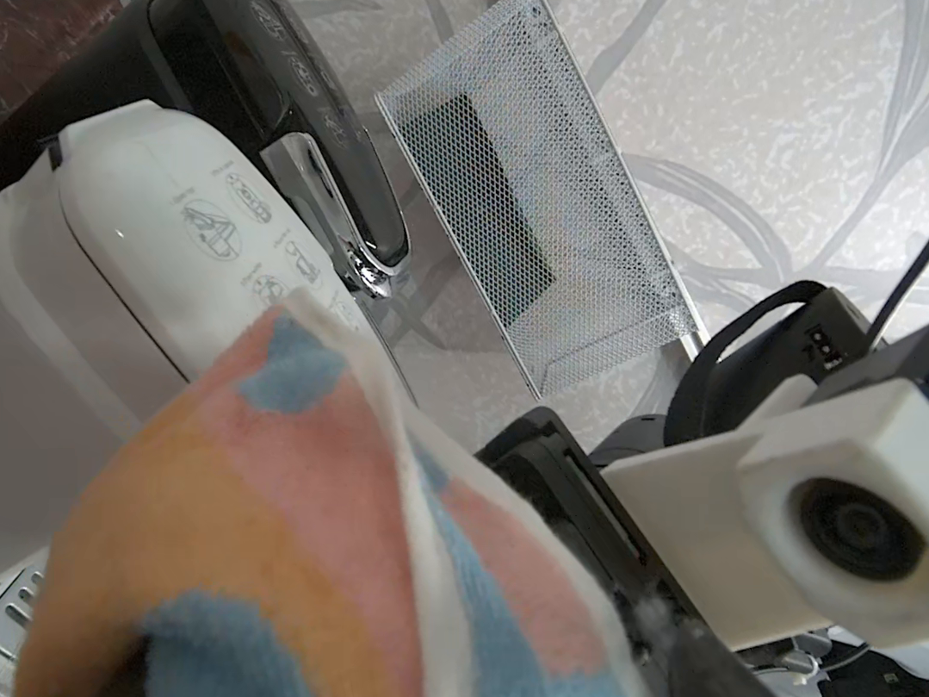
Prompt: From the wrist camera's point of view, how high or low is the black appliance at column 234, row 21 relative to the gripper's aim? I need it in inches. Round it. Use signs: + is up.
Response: +3

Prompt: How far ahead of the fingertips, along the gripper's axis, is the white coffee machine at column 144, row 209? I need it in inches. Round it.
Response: 5

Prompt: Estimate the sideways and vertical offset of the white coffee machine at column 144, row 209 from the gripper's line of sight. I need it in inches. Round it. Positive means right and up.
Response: (-4, +1)

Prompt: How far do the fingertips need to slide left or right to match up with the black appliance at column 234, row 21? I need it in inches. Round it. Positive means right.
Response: -4

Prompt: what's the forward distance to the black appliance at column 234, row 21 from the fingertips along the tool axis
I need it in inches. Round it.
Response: 11

